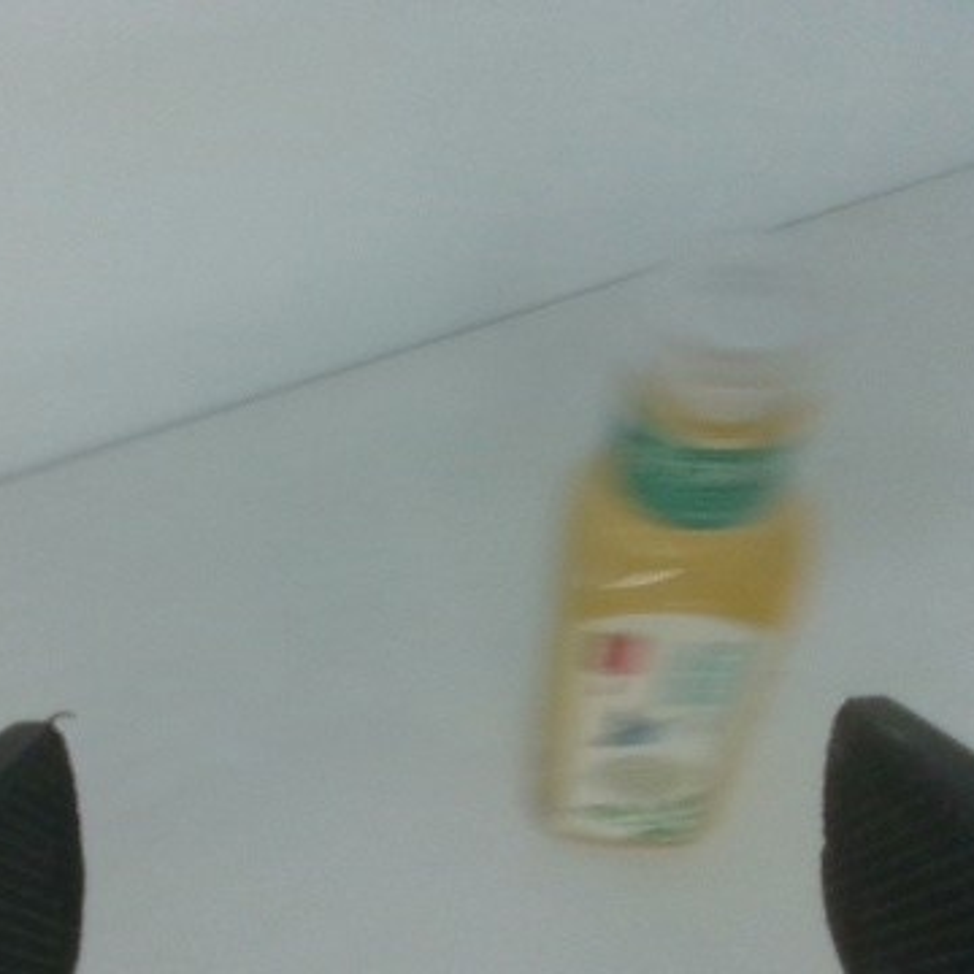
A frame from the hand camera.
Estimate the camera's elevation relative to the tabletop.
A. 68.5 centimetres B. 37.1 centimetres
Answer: B.
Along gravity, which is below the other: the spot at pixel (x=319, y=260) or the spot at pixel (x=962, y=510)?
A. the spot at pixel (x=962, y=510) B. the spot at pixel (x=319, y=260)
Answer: A.
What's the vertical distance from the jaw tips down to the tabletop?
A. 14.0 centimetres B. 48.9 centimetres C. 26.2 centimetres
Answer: C.
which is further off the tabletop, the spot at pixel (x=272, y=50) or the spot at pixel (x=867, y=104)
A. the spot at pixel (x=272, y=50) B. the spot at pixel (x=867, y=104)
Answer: A.
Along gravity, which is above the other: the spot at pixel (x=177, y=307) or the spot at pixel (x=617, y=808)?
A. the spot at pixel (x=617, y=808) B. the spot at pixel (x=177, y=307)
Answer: B.
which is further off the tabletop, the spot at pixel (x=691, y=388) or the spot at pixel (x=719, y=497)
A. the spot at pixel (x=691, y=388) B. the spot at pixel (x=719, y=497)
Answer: A.
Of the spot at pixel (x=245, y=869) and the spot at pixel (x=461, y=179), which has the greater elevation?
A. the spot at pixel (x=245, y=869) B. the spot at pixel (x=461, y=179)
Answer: B.
